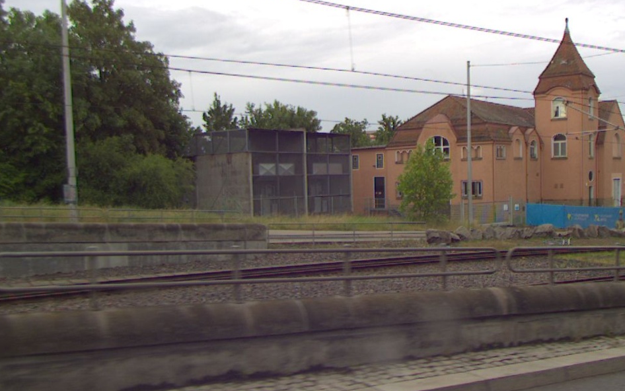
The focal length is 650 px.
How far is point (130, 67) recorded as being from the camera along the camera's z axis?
150 feet

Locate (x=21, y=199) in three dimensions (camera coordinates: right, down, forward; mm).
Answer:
(-15789, 190, 35750)

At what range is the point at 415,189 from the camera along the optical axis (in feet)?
156

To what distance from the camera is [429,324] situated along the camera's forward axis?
20.0 ft

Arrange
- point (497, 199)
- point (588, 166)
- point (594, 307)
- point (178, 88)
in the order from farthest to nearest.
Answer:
point (588, 166)
point (497, 199)
point (178, 88)
point (594, 307)

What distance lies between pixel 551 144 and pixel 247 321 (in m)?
65.7

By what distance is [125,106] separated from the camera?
44.9 metres

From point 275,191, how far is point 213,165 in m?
5.23

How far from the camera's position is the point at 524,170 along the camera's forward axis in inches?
2503

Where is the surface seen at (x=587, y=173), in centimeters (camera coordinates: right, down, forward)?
(2826, -217, 6607)

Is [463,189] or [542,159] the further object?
[542,159]

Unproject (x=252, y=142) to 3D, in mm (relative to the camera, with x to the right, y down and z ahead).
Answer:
(-5288, -4471, 57628)

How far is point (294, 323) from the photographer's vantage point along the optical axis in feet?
17.8

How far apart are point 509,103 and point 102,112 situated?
46.9 metres

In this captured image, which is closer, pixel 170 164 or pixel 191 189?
pixel 170 164

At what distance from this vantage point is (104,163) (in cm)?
4173

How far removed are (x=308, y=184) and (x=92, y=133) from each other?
62.4 feet

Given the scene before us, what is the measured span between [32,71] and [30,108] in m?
2.20

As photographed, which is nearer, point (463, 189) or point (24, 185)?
point (24, 185)

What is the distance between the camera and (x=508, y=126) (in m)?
61.3

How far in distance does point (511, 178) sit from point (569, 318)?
56474 mm

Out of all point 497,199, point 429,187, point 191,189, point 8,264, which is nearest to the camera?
point 8,264

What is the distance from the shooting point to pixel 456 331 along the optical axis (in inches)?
249
